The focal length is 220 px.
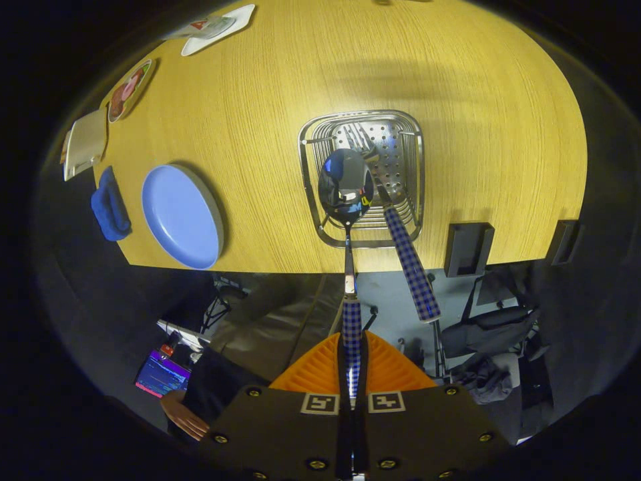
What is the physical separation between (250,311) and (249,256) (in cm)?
23.1

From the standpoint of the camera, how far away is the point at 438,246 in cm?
25.2

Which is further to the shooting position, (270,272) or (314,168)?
(270,272)

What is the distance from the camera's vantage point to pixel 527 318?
0.492m

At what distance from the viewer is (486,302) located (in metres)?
0.778

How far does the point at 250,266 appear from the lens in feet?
1.174

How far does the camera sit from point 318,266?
31.6cm

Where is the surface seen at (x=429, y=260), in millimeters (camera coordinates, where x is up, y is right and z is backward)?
(-31, 144, -265)

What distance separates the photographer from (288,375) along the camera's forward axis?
0.277 feet

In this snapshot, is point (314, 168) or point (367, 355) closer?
point (367, 355)

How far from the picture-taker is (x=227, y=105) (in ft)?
0.718

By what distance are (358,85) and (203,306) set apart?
1.804m

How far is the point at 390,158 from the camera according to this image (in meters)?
0.207

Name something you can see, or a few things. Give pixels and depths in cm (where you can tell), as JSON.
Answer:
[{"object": "fork", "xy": [399, 227], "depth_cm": 14.6}, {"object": "wire holder", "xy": [393, 157]}, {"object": "table", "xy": [490, 134], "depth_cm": 15.8}, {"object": "blue plate", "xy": [181, 215], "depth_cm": 33.7}]

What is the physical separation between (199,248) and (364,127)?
0.341 meters

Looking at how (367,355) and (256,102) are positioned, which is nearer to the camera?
(367,355)

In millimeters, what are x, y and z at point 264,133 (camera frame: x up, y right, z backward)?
(149, -73, -233)

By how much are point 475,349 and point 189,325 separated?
1.736m
